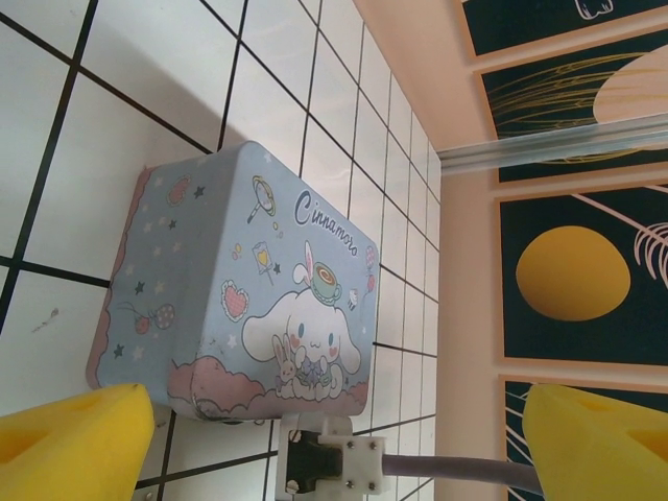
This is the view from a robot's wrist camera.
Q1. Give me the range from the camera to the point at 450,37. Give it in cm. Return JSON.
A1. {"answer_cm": 59}

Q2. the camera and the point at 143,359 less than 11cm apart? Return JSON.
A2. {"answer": false}

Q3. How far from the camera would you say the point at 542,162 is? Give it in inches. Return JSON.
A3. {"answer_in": 32}

